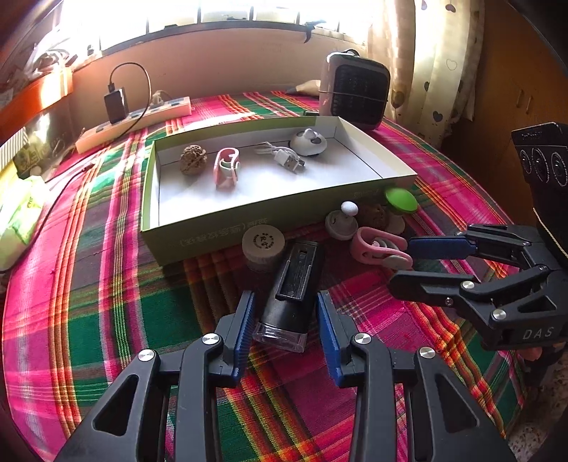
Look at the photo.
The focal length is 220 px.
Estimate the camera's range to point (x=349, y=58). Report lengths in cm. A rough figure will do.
23
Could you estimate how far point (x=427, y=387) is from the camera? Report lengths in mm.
47
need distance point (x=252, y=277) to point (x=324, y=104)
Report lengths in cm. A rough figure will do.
30
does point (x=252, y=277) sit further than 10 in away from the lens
no
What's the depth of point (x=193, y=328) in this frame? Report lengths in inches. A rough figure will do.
4
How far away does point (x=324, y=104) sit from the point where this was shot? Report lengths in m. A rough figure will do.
0.30
